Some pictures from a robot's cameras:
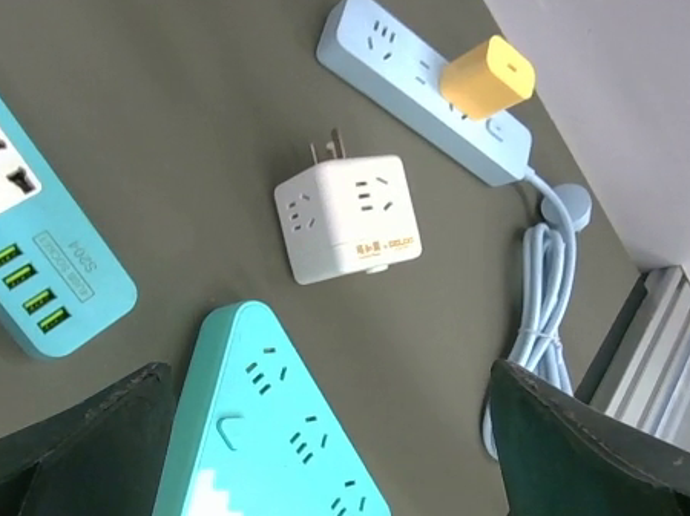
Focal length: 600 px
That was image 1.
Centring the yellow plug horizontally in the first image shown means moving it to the left.
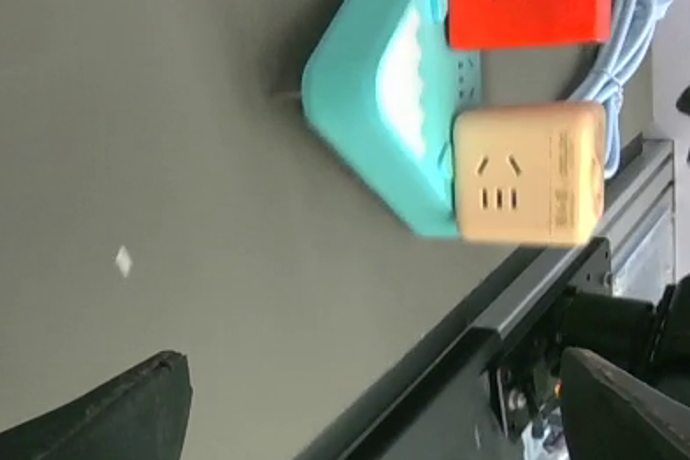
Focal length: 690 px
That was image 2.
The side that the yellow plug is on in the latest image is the right.
